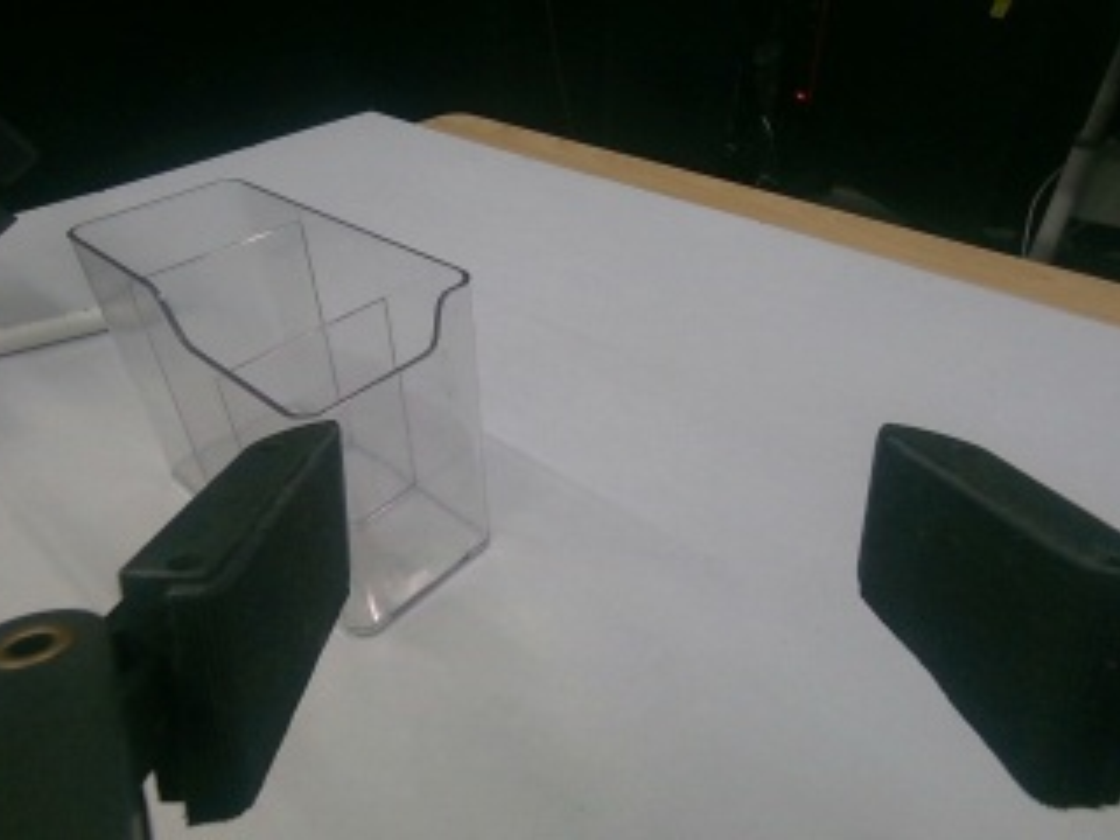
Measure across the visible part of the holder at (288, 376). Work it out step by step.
Actual size ≈ 16.1 cm
Edge pixels: (233, 182), (421, 596)
Size in the image = √((421 - 233)² + (596 - 182)²) = 455 px
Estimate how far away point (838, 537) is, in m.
0.26
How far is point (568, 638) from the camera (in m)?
0.23
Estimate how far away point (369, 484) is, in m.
0.20
